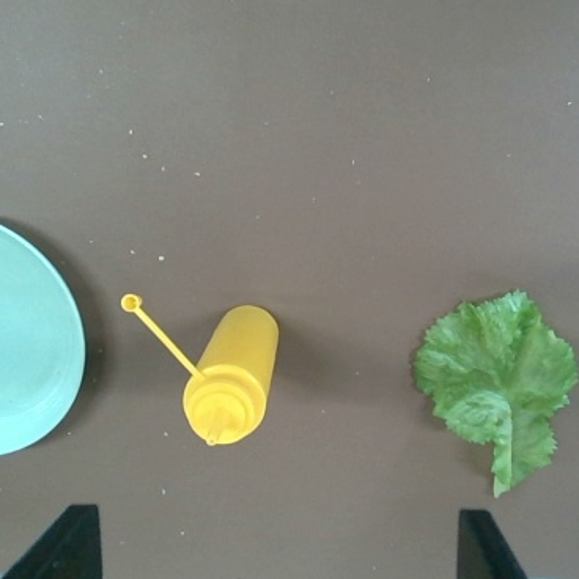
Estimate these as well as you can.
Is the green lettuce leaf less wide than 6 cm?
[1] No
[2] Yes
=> 1
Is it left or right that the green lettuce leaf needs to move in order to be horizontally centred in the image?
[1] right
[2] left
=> 2
